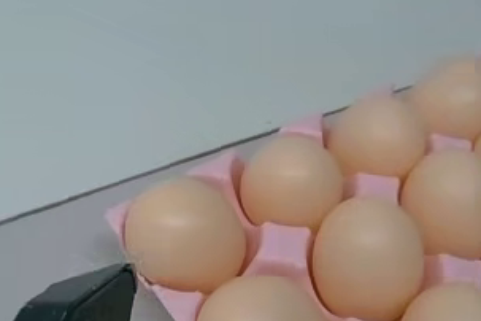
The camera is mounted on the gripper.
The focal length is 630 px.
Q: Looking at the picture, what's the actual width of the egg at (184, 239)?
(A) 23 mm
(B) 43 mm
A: B
